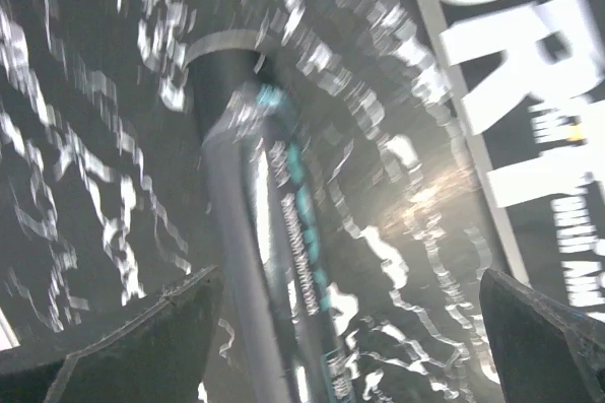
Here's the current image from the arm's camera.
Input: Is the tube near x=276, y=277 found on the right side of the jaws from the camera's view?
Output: no
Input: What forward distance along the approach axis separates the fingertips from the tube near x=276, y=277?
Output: Approximately 7.4 centimetres.
